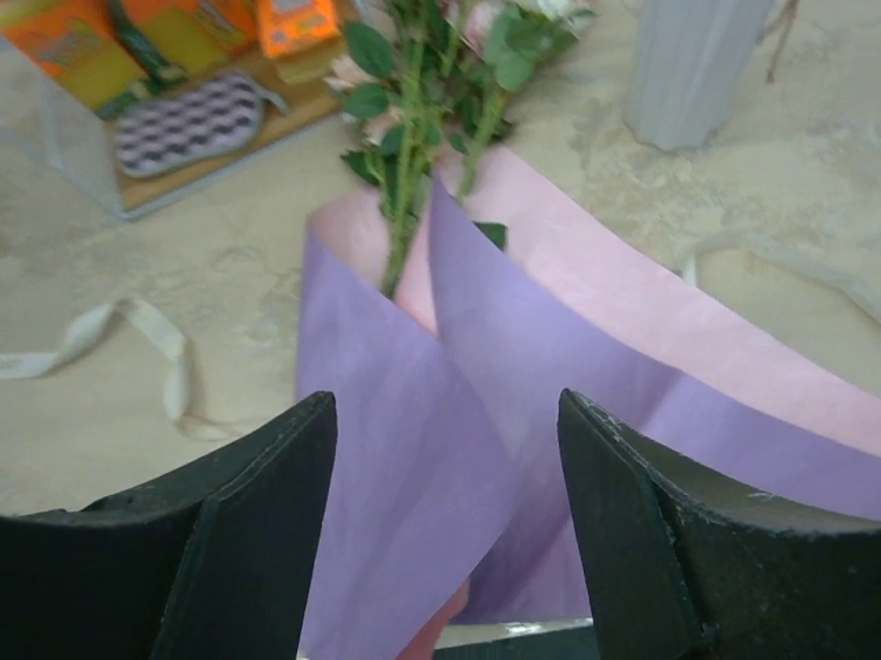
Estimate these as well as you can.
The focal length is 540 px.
Question: What's the spacing between the jaw tips and the white ribbed vase?
Answer: Approximately 33.3cm.

